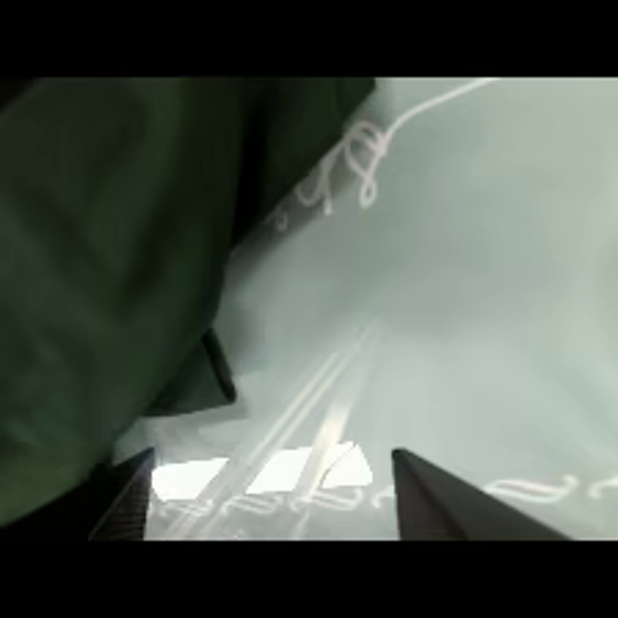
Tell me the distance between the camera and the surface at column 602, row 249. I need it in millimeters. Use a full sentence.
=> The surface at column 602, row 249 is at a depth of 164 mm.
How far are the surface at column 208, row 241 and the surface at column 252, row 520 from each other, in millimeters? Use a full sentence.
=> The actual distance between the surface at column 208, row 241 and the surface at column 252, row 520 is close to 130 mm.
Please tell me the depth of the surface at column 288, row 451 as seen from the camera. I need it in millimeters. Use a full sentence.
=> From the lens, the surface at column 288, row 451 is about 247 mm away.
